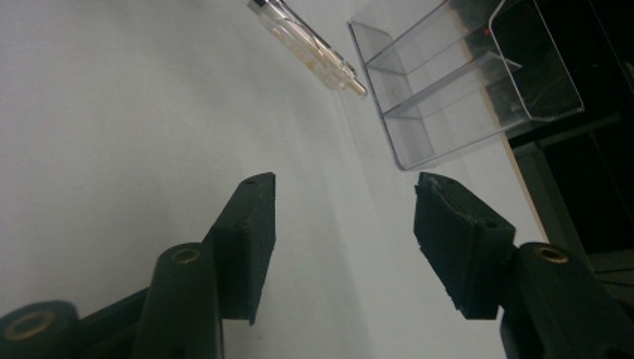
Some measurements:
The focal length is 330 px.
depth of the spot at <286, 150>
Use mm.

172 mm.

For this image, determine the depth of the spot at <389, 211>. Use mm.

210 mm.

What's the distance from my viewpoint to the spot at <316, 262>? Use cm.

16.1 cm.

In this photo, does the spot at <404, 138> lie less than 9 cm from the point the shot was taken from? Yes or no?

No.

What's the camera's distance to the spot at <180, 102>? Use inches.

5.6 in.

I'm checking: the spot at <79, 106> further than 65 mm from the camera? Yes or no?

Yes.

